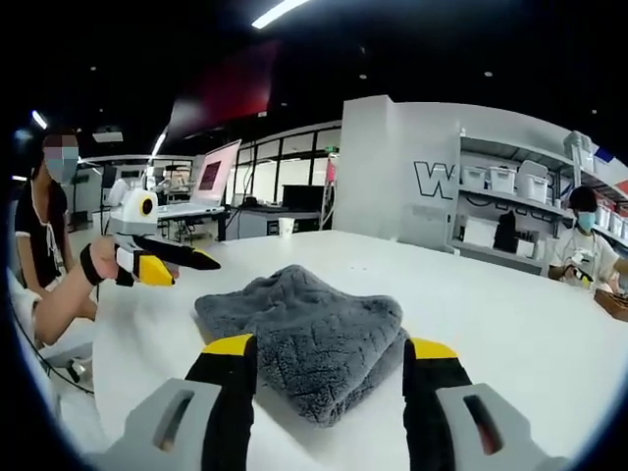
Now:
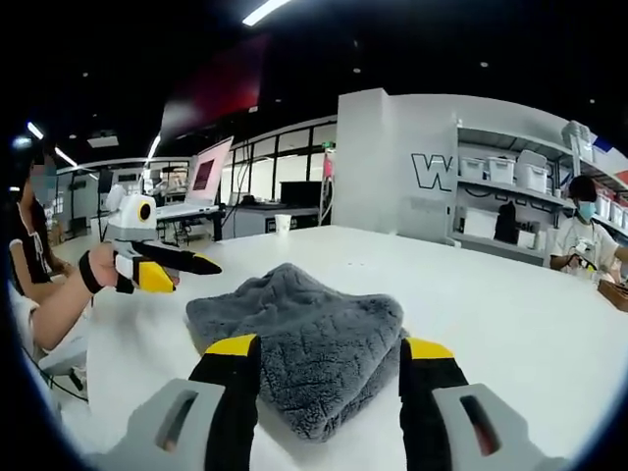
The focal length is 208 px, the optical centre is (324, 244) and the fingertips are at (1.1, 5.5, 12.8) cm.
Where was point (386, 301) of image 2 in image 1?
[386, 302]
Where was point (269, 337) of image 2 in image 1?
[281, 330]
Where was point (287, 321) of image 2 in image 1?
[297, 317]
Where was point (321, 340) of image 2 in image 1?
[329, 334]
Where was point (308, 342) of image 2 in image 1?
[318, 335]
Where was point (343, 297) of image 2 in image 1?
[348, 298]
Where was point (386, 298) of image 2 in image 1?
[386, 299]
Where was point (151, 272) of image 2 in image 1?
[151, 265]
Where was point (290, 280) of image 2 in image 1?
[299, 280]
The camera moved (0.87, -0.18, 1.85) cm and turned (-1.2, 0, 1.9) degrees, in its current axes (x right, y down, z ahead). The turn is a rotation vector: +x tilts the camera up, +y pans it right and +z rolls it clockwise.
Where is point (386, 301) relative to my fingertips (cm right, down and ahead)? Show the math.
Same point in image 1: (386, 302)
Lens distortion: small
Without the rotation = (386, 302) rotated by (1.2, 0, -1.9) degrees = (387, 295)
Parallax in y = 295 - 301 = -6 px, too small to triangulate
Depth ≈ 20.5 cm
Right of the camera ≈ 6.4 cm
Down from the camera ≈ 6.0 cm
From the fingertips = (right, down, depth) - fingertips = (6.4, 6.0, 20.5) - (1.1, 5.5, 12.8) = (5.3, 0.5, 7.7) cm
Between the fingers? no
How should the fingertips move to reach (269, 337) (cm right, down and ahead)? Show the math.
Same point in image 1: (281, 330)
Lens distortion: too large to triangulate
Depth ≈ 14.9 cm
Right of the camera ≈ -4.4 cm
Down from the camera ≈ 7.4 cm
From the fingertips = (right, down, depth) - fingertips = (-4.4, 7.4, 14.9) - (1.1, 5.5, 12.8) = (-5.5, 1.9, 2.1) cm
Between the fingers? no
